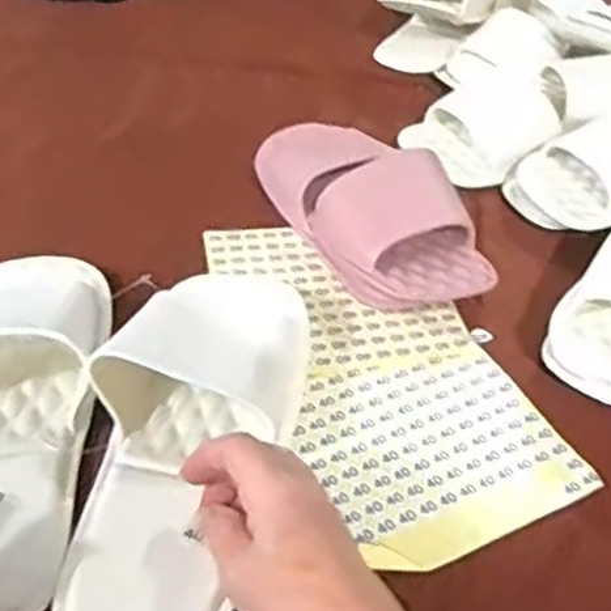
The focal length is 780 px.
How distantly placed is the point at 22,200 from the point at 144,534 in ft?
1.065

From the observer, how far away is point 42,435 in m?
0.462

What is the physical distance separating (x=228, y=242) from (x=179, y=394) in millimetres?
167

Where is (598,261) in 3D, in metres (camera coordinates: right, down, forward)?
(0.205, -0.031, 0.537)

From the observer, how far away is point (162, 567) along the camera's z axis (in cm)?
39.7

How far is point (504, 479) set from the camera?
1.494 ft

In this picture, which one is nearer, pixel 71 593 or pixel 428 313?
pixel 71 593

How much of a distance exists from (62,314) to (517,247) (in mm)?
352

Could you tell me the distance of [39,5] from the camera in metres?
0.897

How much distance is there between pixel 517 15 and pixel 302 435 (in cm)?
56.1

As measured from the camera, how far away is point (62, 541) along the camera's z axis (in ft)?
1.345

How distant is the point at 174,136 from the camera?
72.5 centimetres

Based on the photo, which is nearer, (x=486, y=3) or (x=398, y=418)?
(x=398, y=418)

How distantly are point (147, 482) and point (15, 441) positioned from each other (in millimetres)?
83

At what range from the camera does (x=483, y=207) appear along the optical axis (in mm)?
670

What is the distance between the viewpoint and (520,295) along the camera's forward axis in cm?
58.4

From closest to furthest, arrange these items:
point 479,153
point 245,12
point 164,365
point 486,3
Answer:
point 164,365, point 479,153, point 486,3, point 245,12

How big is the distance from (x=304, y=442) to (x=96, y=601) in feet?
0.488

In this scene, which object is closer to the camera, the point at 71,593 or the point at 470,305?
the point at 71,593

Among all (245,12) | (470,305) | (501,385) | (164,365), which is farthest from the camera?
(245,12)

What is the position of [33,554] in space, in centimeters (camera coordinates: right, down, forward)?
(-13.8, 12.8, 40.3)

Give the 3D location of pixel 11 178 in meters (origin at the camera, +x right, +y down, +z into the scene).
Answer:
(-0.232, -0.099, 0.651)

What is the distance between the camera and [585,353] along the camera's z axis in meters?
0.492
